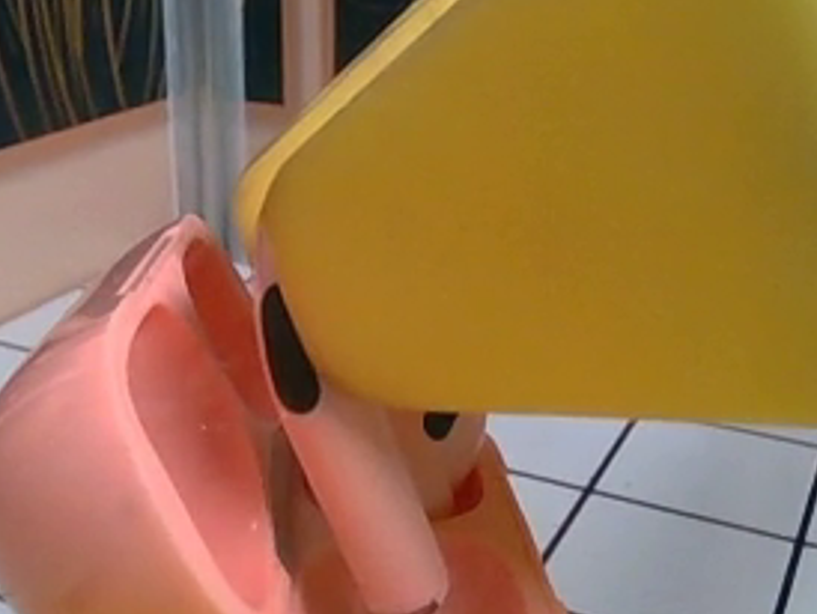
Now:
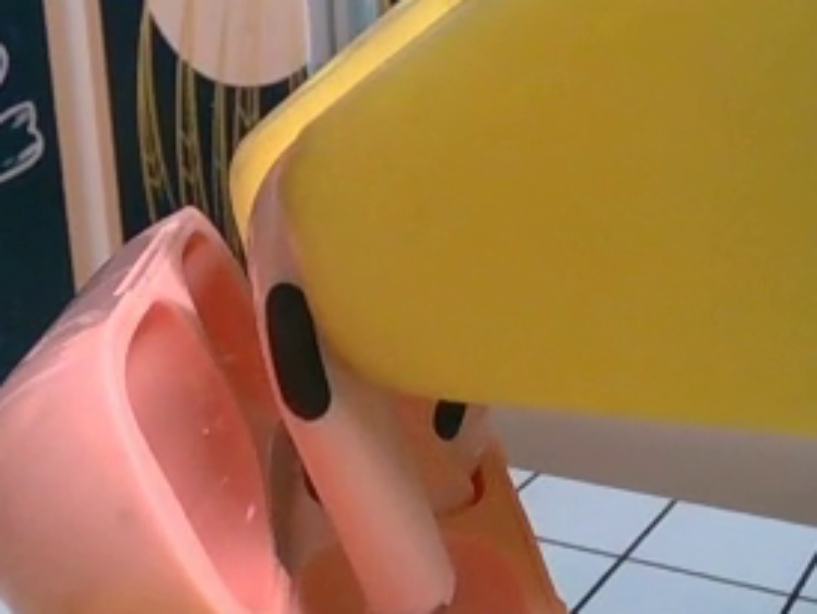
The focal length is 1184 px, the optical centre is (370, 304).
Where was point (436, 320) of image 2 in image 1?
moved
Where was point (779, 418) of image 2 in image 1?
moved
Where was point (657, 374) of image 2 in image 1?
moved
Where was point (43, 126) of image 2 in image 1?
out of view
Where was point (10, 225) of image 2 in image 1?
out of view
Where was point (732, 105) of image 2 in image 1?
moved
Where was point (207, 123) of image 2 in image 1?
out of view
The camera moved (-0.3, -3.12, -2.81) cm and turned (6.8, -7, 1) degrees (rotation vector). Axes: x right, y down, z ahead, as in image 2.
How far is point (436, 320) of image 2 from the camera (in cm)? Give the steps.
Match in image 1: it moved, so can't triangulate
Estimated depth ≈ 6.3 cm
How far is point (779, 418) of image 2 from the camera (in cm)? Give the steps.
Match in image 1: it moved, so can't triangulate
Estimated depth ≈ 5.7 cm
